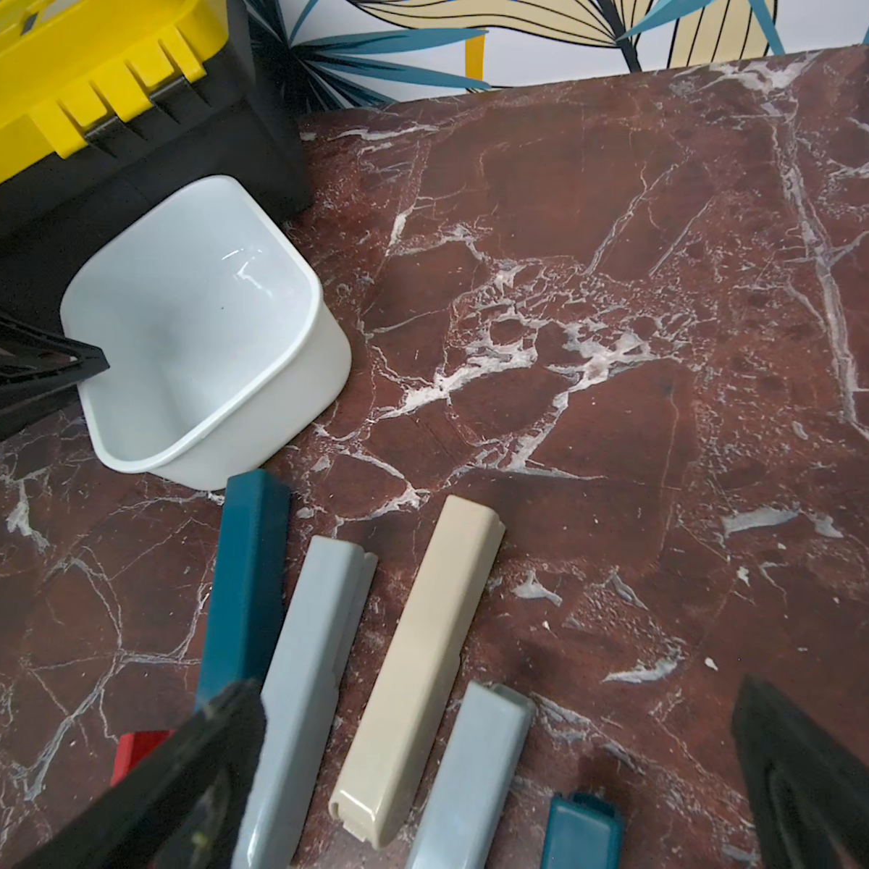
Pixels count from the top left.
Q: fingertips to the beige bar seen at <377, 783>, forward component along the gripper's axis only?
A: 0.060 meters
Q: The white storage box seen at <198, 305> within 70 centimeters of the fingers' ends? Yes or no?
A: yes
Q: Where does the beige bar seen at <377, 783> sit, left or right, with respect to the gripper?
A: left
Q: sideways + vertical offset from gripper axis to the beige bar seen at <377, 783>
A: left by 0.051 meters, down by 0.130 meters
